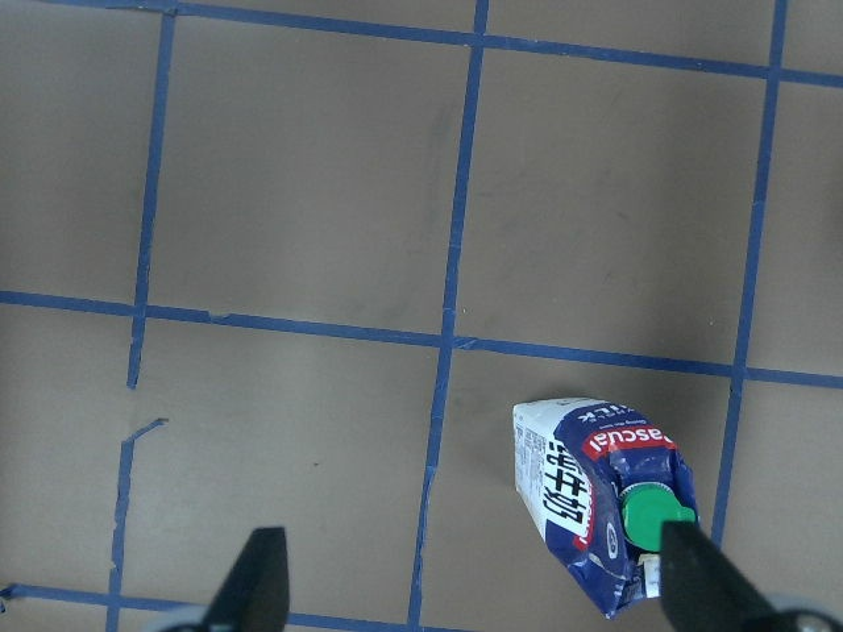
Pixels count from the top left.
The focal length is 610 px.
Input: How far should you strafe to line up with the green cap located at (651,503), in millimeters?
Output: 102 mm to the right
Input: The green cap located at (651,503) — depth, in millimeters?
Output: approximately 309 mm
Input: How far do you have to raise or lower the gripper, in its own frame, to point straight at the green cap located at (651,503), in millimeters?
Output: 53 mm down
